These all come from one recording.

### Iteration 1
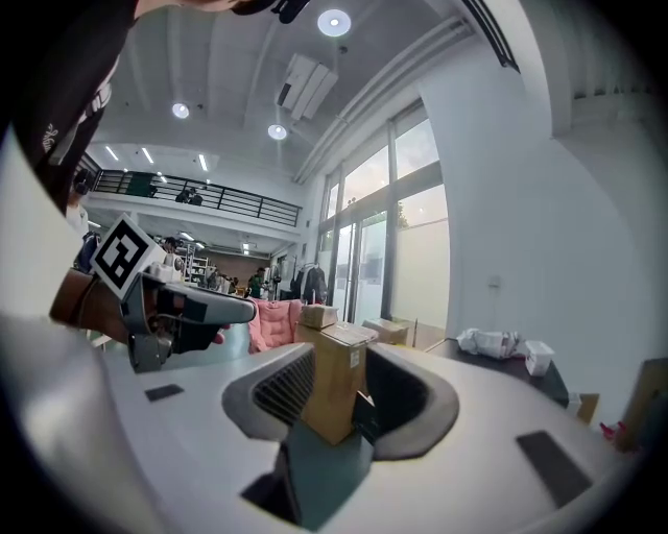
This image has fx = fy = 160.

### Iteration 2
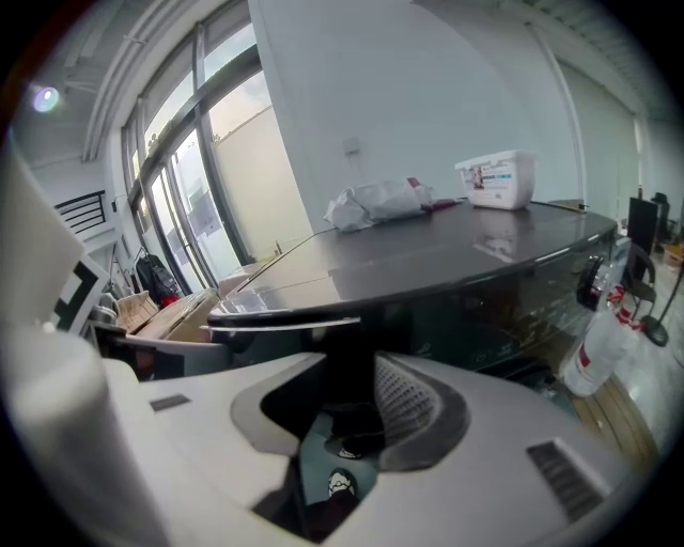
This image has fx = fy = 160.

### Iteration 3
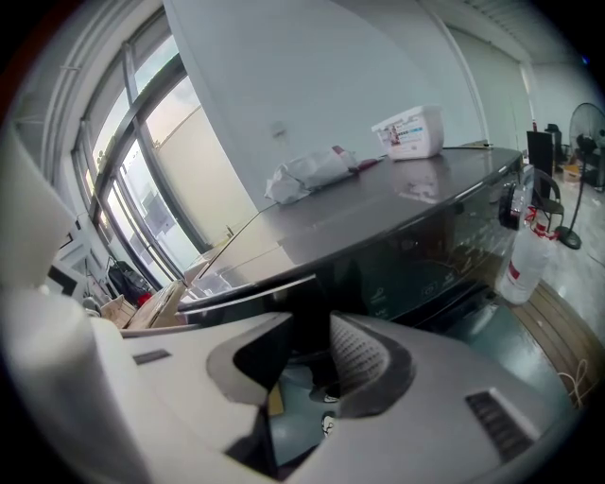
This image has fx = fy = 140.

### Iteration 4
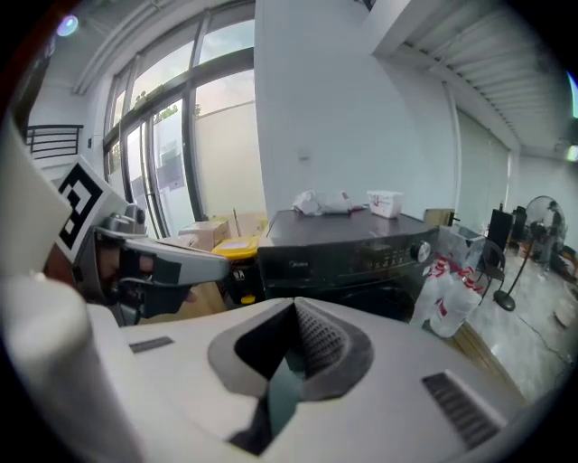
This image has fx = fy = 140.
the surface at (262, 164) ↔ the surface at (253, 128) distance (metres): 0.6
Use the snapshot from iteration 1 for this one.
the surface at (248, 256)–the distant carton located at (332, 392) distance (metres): 6.0
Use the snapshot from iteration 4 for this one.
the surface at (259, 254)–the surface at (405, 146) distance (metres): 1.6
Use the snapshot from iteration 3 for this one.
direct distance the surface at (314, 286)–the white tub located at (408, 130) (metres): 0.3
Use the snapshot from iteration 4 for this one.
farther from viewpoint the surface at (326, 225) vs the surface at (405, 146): surface at (405, 146)
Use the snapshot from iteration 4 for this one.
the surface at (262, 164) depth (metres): 1.1
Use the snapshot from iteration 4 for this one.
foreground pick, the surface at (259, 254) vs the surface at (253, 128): surface at (259, 254)
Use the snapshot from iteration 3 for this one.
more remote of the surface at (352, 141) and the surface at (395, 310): surface at (352, 141)
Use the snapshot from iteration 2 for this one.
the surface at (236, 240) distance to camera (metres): 1.4
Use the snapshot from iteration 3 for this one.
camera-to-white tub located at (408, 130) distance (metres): 0.2
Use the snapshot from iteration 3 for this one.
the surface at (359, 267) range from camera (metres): 0.1
